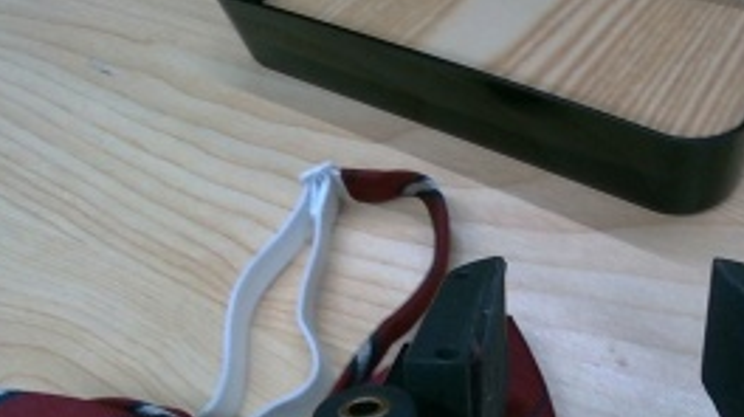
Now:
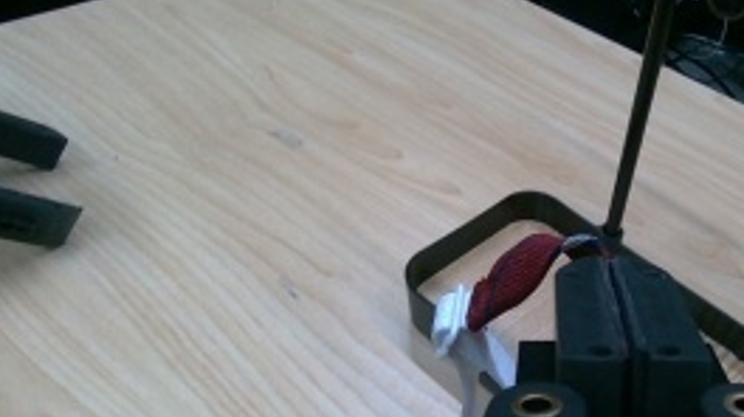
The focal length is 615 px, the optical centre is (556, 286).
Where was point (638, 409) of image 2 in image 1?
on the gripper
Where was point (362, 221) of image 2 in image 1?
out of view
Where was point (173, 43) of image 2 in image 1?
out of view
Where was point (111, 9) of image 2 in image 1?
out of view
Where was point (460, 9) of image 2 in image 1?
out of view
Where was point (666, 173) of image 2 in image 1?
out of view
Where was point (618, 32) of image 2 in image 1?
out of view
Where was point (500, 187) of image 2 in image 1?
out of view
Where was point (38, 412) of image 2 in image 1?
out of view
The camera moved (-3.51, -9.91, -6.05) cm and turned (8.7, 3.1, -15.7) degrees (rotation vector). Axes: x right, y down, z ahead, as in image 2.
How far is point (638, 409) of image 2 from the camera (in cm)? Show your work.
In image 1: it moves with the camera, so can't triangulate
Depth ≈ 8.2 cm
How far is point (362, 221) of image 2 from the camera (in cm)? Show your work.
In image 1: out of view, so can't triangulate
Depth ≈ 34.4 cm
